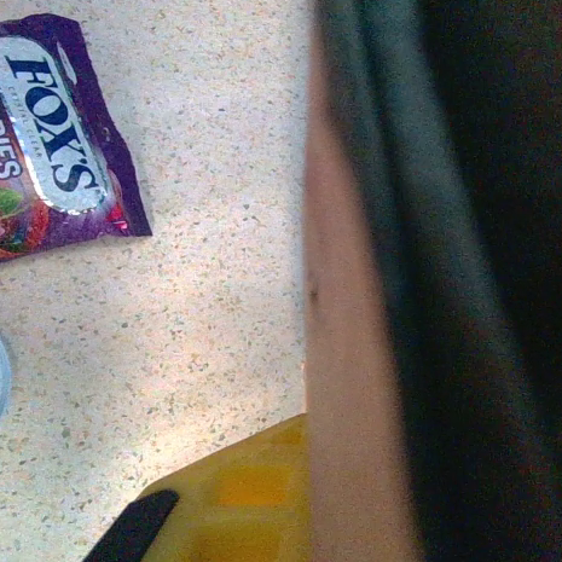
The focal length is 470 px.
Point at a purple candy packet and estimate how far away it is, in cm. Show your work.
Location: (41, 180)
Endpoints: (0, 23), (48, 249)
Span in pixels = √((48 - 0)² + (249 - 23)²) = 231 px
Physical span ≈ 11.9 cm
Depth = focal length × physical span / span in pixels = 470 × 11.9 / 231 = 24.2 cm
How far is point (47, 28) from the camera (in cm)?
25.7
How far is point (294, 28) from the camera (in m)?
0.368
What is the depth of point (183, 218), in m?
0.299
